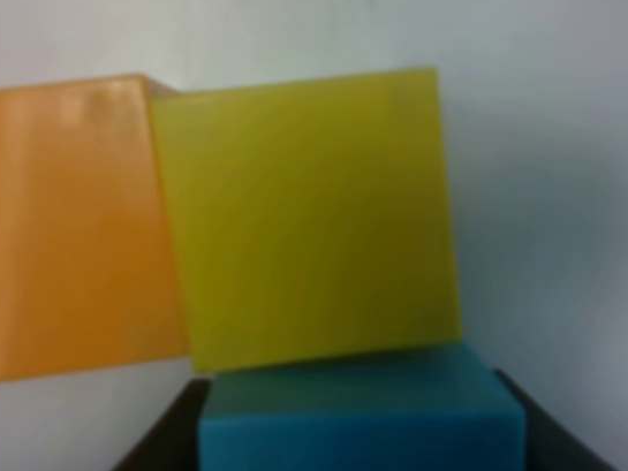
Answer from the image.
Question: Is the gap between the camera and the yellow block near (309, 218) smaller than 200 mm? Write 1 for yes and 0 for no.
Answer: 1

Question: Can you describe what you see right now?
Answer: I see an orange block and a yellow block side by side on a plain grey surface. A blue block is at the bottom of the view, between the dark jaws of my gripper. The picture is a little blurry.

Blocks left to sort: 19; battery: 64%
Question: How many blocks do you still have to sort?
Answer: I have 19 blocks left to sort.

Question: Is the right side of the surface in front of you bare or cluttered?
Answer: Bare.

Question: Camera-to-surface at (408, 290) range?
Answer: 97 mm

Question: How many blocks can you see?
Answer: I can see three blocks.

